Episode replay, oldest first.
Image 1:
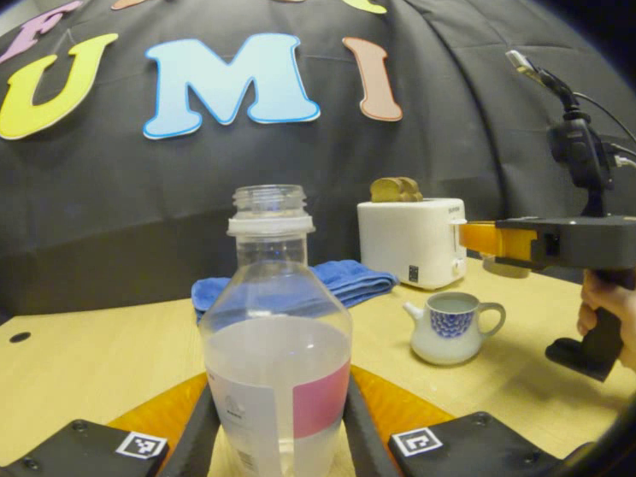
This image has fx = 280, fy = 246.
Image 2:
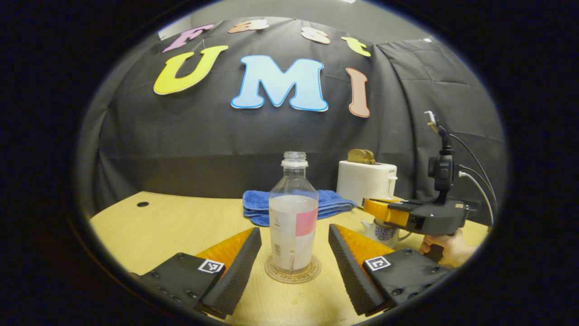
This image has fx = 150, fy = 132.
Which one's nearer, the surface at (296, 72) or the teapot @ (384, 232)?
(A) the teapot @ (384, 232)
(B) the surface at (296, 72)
A
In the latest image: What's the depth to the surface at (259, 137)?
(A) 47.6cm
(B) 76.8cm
A
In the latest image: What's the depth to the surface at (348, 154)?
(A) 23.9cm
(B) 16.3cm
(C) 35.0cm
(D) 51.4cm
D
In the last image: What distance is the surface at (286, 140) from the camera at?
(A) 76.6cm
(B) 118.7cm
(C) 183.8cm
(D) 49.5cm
D
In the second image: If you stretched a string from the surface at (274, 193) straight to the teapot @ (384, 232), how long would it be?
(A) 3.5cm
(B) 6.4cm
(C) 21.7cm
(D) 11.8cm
C
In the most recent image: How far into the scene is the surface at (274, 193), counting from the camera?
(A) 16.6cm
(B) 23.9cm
A
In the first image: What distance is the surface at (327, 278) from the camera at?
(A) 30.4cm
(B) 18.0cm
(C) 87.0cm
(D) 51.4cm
D
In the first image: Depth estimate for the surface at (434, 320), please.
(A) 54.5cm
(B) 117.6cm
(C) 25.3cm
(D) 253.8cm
C
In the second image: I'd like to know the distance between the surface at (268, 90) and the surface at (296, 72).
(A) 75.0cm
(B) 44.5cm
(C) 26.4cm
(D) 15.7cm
D
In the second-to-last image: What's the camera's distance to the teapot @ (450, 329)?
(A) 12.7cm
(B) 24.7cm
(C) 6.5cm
B
